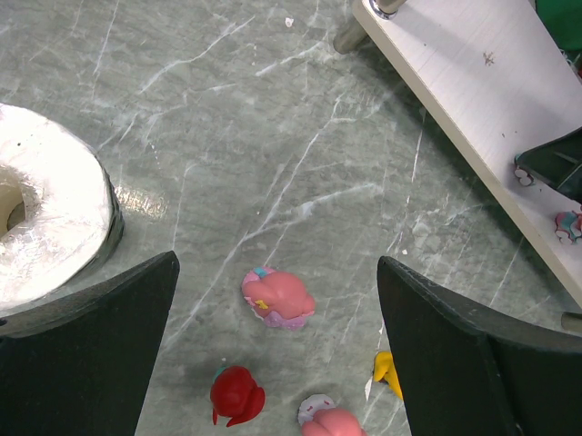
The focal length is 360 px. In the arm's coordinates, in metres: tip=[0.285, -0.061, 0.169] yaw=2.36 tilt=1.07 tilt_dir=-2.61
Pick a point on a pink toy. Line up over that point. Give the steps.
Pink toy: at (277, 297)
Going straight down, the gripper lands at: (202, 264)
Error right in the image ~ 0.044 m
Error up in the image ~ -0.023 m
Image right, in the arm's axes = (cos(yaw), sin(yaw)) = (cos(2.36), sin(2.36)) = (-0.710, 0.704)
Image up, in the arm's axes = (-sin(yaw), cos(yaw)) = (-0.704, -0.710)
Move = error right * image right + error up * image up = 0.044 * (-0.710, 0.704) + (-0.023) * (-0.704, -0.710) = (-0.015, 0.047) m
New position = tip + move = (0.285, -0.061) + (-0.015, 0.047) = (0.270, -0.014) m
Length of the move = sqrt((-0.015)**2 + 0.047**2) = 0.049 m
Already lined up (within 0.02 m)? 0.049 >= 0.02, so no
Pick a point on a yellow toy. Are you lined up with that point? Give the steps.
Yellow toy: at (385, 370)
Going straight down, the gripper lands at: (202, 264)
Error right in the image ~ 0.171 m
Error up in the image ~ -0.095 m
Image right, in the arm's axes = (cos(yaw), sin(yaw)) = (cos(2.36), sin(2.36)) = (-0.710, 0.704)
Image up, in the arm's axes = (-sin(yaw), cos(yaw)) = (-0.704, -0.710)
Move = error right * image right + error up * image up = 0.171 * (-0.710, 0.704) + (-0.095) * (-0.704, -0.710) = (-0.055, 0.188) m
New position = tip + move = (0.285, -0.061) + (-0.055, 0.188) = (0.230, 0.127) m
Length of the move = sqrt((-0.055)**2 + 0.188**2) = 0.196 m
Lined up (within 0.02 m)? 0.196 >= 0.02, so no
